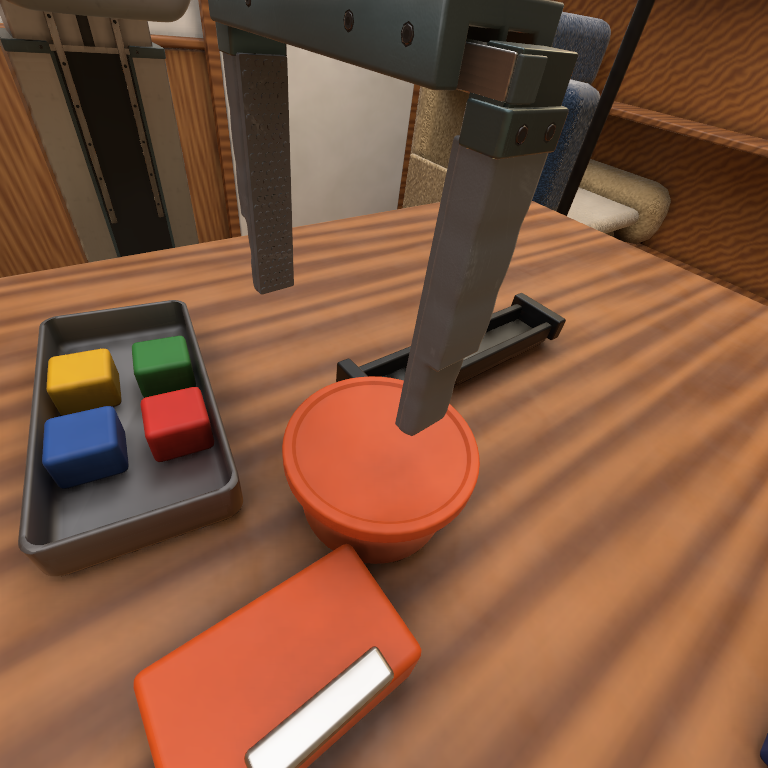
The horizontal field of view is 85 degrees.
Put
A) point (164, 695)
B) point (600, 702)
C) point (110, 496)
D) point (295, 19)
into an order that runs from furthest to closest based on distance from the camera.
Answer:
point (110, 496), point (600, 702), point (164, 695), point (295, 19)

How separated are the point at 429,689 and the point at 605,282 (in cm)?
51.0

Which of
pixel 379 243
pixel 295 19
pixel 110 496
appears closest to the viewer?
pixel 295 19

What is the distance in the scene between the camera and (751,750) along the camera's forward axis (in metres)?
0.19

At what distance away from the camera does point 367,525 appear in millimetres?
193

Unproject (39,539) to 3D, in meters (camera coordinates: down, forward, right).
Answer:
(0.077, 0.208, -0.171)

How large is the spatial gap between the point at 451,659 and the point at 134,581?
0.541 feet

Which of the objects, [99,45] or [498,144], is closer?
[498,144]

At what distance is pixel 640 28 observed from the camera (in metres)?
0.79

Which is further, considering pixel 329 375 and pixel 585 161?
pixel 585 161

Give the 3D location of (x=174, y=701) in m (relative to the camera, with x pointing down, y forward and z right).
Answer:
(0.117, 0.155, -0.077)

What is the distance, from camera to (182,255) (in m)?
0.46

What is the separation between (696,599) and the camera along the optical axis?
0.24 m

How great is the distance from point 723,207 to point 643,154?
33.0 centimetres

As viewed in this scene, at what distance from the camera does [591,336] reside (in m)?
0.44

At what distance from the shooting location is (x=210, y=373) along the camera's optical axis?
33.2cm

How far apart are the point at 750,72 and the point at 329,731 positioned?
6.078ft

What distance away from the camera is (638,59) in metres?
1.42

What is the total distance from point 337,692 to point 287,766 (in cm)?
2.2

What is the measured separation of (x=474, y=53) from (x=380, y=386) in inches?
7.30

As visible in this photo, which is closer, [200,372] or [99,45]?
[200,372]

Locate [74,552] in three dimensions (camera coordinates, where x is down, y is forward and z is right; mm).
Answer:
(81, 202, -149)

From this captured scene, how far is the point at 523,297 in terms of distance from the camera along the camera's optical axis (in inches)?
16.33
